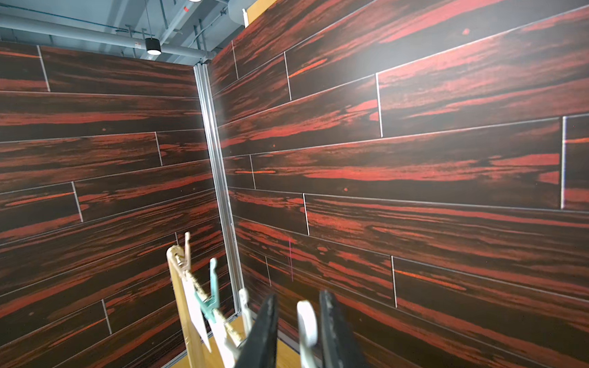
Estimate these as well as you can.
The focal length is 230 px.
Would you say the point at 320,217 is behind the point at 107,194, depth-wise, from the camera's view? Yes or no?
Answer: No
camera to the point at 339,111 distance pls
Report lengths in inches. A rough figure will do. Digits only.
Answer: 19
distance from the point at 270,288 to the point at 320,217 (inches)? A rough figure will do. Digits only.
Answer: 16
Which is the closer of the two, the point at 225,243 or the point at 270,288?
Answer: point at 270,288
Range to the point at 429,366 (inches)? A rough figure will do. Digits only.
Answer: 19
